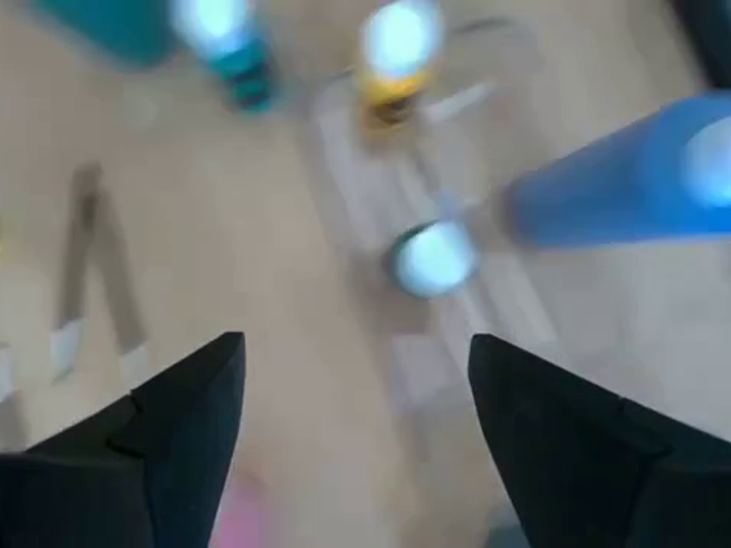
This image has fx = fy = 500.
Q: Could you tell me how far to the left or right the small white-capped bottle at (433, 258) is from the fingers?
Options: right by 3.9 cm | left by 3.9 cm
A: right by 3.9 cm
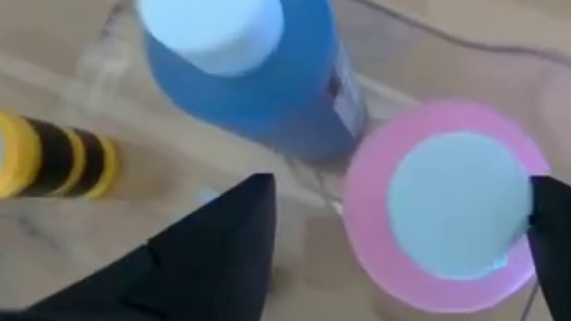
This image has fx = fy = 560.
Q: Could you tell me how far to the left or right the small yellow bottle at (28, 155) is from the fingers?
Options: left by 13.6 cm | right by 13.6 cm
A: left by 13.6 cm
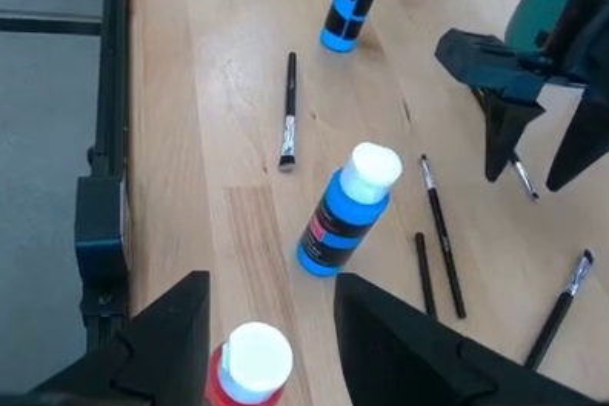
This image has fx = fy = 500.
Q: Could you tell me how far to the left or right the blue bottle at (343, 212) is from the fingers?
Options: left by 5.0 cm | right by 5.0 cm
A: right by 5.0 cm
